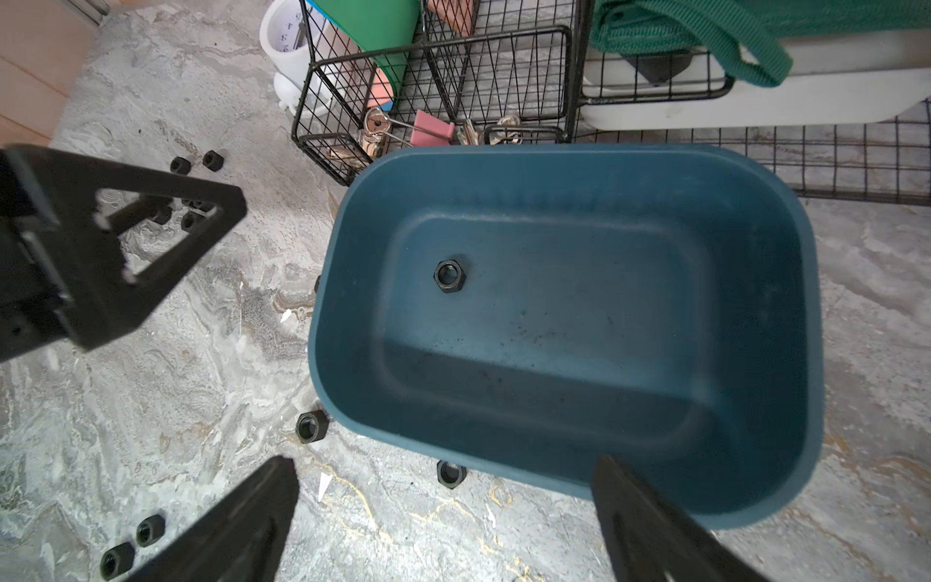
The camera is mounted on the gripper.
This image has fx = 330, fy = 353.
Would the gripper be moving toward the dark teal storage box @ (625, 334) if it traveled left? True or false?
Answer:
false
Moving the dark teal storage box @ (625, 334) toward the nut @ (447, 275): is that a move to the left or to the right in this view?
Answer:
left
